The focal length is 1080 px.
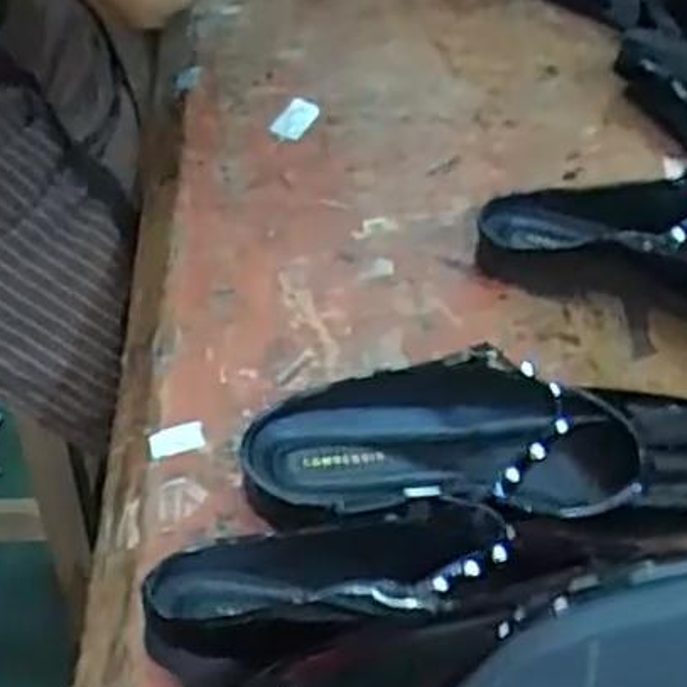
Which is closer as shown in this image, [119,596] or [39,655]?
[119,596]

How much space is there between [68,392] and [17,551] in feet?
1.56

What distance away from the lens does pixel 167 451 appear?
0.51 metres

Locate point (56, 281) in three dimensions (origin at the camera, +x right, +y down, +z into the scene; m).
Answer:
(-0.182, -0.040, 0.679)

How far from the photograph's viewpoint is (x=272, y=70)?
0.73 m

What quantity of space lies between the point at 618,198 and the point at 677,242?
6.6 cm

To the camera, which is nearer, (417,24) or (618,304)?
(618,304)

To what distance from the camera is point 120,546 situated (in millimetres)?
492

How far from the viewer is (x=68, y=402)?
683 mm

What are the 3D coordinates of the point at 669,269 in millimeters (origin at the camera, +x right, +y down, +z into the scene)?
(167, -38, 555)

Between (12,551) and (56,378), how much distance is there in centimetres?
47.5

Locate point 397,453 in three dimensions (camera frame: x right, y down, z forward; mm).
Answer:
(25, 52, 514)

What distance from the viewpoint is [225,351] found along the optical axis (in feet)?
1.82

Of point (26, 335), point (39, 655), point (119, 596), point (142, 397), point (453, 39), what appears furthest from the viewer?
point (39, 655)

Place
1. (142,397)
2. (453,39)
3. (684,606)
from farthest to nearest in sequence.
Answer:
(453,39) → (142,397) → (684,606)

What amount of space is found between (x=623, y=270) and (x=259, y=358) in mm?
197

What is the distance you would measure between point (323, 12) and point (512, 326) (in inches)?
12.73

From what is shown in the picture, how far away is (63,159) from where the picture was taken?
701 millimetres

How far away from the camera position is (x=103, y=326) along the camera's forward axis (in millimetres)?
683

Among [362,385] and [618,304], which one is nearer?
[362,385]

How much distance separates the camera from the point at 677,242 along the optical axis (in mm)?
546

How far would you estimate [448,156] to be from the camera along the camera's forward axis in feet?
2.23

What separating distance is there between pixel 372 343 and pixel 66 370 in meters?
0.22
